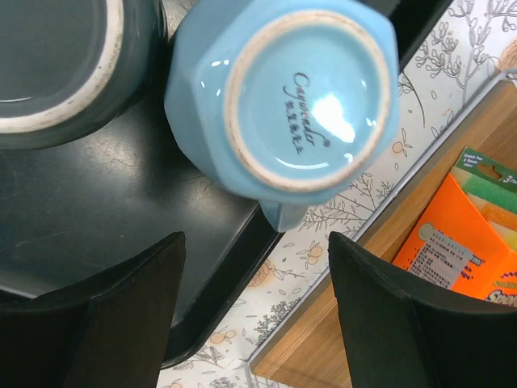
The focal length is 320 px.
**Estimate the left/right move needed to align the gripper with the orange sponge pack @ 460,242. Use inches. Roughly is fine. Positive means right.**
5

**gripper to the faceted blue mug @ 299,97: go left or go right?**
right

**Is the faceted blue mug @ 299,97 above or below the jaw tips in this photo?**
above

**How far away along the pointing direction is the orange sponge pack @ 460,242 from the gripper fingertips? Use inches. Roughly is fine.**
1

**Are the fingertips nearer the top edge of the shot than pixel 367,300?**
yes

